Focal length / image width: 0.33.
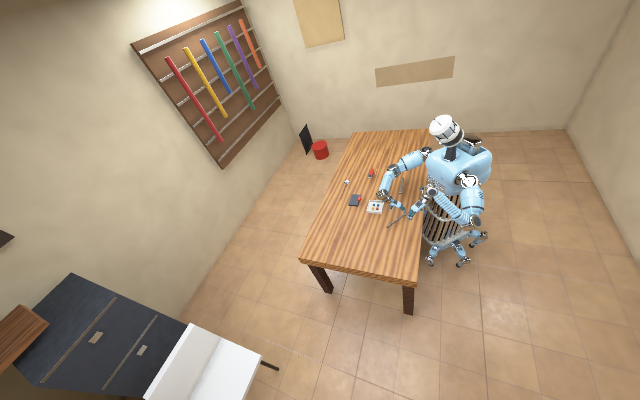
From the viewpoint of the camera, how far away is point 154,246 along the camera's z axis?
94.01 inches

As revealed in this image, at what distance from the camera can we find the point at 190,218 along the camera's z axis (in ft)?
8.956

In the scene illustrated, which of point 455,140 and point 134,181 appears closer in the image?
point 455,140

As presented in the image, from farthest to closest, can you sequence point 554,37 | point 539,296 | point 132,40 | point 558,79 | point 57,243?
point 558,79, point 554,37, point 132,40, point 539,296, point 57,243

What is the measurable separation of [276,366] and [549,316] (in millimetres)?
2275

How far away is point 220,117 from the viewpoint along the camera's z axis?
9.551ft

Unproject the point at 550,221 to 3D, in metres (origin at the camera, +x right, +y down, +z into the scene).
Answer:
(2.287, 0.213, 2.288)

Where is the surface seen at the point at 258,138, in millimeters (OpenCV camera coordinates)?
(-985, -985, 3693)

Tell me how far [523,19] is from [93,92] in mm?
4167

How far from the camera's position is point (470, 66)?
289.1 cm

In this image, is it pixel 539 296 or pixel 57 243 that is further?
pixel 539 296

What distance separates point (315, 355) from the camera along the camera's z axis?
2.046 meters

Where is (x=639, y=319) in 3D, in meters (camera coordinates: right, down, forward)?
(2.294, 0.858, 1.656)

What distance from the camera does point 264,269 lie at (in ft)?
9.222

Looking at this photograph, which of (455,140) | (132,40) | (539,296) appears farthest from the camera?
(132,40)

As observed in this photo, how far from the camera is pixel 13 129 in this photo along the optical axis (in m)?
1.531

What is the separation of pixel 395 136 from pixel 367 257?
155.6 centimetres

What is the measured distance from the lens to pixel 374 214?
76.75 inches

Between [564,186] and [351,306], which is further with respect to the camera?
[564,186]

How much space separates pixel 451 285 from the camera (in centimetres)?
213.5

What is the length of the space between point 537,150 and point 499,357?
8.516ft

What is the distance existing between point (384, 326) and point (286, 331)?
0.936 m

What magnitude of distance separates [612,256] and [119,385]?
3917 millimetres
